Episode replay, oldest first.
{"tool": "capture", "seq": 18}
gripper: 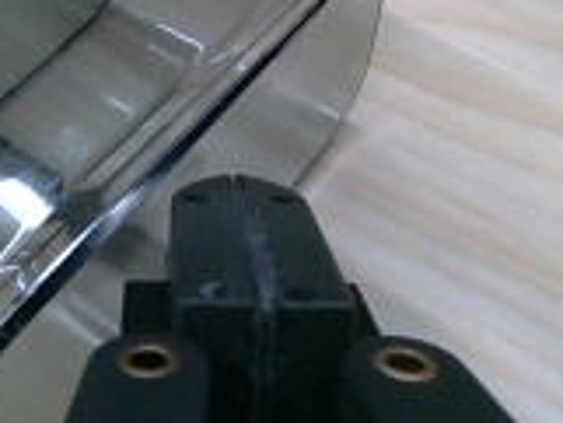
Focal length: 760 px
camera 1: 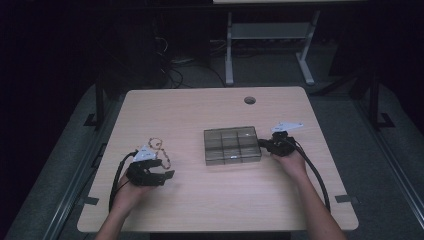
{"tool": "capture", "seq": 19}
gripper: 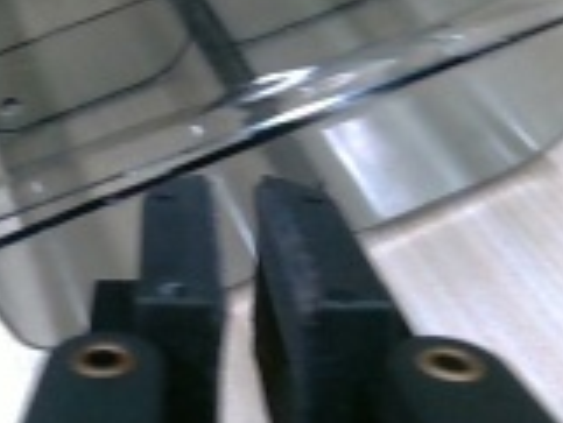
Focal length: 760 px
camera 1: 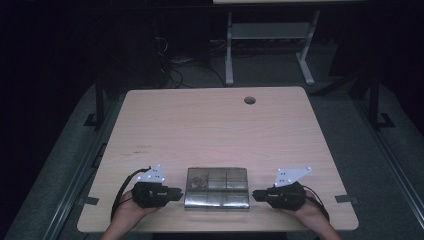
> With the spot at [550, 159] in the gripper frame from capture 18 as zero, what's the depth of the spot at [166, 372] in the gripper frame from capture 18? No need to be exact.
-0.09 meters
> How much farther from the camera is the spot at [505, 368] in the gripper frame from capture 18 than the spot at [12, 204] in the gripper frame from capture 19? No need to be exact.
0.02 meters
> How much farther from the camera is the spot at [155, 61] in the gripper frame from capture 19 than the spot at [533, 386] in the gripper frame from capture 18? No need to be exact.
0.06 meters
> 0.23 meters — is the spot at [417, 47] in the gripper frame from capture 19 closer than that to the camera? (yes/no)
Yes
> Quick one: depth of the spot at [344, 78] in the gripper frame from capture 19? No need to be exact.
0.12 meters
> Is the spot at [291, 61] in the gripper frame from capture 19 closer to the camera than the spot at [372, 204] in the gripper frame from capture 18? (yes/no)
No
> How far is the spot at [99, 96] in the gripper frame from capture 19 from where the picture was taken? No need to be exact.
0.18 meters
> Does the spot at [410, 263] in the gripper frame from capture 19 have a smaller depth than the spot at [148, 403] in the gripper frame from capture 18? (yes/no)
No
